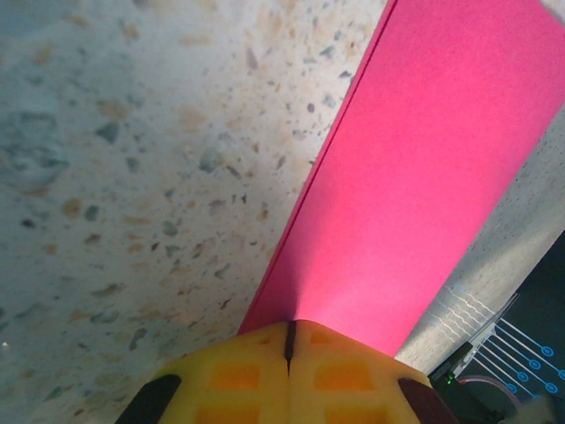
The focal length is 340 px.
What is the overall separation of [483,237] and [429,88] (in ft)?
0.462

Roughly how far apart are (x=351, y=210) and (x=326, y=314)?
39 mm

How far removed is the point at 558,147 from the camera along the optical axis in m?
0.180

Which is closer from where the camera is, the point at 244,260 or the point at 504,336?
the point at 244,260

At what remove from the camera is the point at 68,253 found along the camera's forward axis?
0.043m

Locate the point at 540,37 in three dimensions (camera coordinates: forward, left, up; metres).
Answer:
(0.095, -0.072, 0.048)

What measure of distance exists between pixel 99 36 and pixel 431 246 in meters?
0.133

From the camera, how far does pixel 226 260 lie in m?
0.062

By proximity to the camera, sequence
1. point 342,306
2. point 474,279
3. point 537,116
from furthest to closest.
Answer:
point 474,279 → point 537,116 → point 342,306

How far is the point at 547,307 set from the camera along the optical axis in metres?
0.583

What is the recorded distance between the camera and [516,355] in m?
0.626

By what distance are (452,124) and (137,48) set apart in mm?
83

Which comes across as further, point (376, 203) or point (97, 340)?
point (376, 203)

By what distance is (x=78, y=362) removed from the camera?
0.175 feet

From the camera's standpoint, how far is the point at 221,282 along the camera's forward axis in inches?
2.55

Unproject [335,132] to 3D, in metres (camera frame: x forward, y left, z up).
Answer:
(0.062, -0.009, 0.014)

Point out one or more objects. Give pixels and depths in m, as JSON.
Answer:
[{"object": "paper", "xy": [424, 177], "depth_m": 0.098}]

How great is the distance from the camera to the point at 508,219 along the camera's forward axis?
203mm
